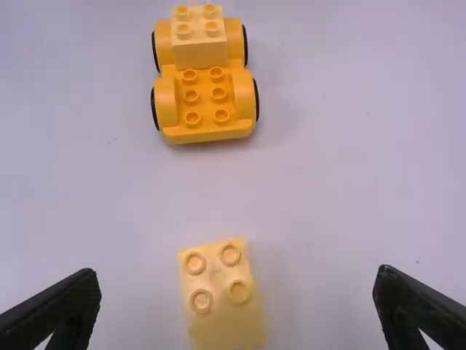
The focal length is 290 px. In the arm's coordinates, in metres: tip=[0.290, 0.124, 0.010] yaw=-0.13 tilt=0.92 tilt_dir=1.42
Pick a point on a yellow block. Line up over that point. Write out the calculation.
Yellow block: pixel (222, 302)
Where the gripper would land: (234, 292)
Offset right in the picture ≈ -0.004 m
Offset up in the picture ≈ -0.005 m
Picture right, in the arm's axes = (cos(yaw), sin(yaw)) = (cos(-0.13), sin(-0.13)) = (0.992, -0.130)
Picture up, in the arm's axes = (-sin(yaw), cos(yaw)) = (0.130, 0.992)
Move = offset right × picture right + offset up × picture up = -0.004 × (0.992, -0.130) + (-0.005) × (0.130, 0.992) = (-0.005, -0.004) m
Goal = tip + move = (0.290, 0.124) + (-0.005, -0.004) = (0.285, 0.120) m
Distance to move = √((-0.005)² + (-0.004)²) = 0.006 m
Lined up to begin with (within 0.02 m)? 0.006 < 0.02, so yes
